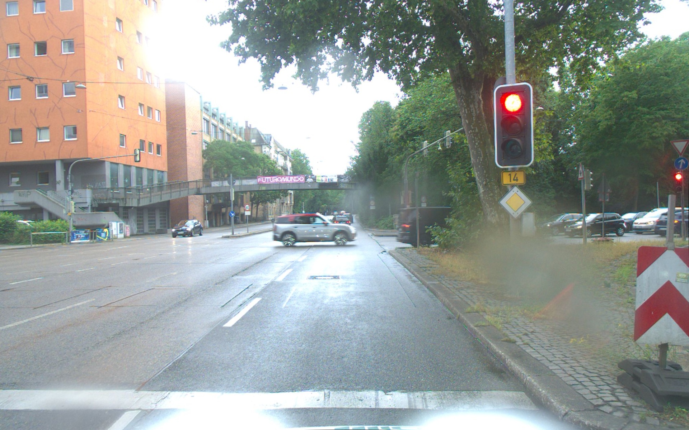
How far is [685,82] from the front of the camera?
178 ft

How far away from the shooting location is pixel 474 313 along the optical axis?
8436 mm

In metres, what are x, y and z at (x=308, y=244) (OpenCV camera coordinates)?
(-2.20, 1.69, 30.86)

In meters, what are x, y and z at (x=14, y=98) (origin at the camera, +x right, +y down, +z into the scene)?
(-32.85, -10.56, 56.66)

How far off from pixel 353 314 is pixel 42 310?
522cm

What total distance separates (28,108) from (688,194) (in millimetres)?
67996

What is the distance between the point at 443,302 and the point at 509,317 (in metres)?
2.33

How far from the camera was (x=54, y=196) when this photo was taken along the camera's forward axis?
54864 mm

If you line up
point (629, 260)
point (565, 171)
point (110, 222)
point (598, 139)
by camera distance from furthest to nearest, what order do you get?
point (565, 171), point (598, 139), point (110, 222), point (629, 260)

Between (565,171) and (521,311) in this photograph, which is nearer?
(521,311)

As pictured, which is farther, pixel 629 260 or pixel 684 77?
pixel 684 77

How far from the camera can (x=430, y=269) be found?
48.5ft

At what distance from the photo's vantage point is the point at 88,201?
55086 millimetres

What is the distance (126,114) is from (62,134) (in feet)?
27.1

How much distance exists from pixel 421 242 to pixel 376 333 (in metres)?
19.3

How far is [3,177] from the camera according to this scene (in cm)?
5961

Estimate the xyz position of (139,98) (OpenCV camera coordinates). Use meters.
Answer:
(-23.82, -12.23, 65.54)

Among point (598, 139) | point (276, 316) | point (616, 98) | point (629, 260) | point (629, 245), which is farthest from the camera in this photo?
point (598, 139)

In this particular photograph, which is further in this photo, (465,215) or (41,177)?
(41,177)

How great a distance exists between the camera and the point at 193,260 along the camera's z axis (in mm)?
20966

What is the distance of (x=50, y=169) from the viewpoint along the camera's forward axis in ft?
194

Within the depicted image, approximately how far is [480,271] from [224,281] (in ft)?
19.9

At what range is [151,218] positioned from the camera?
67.7 meters
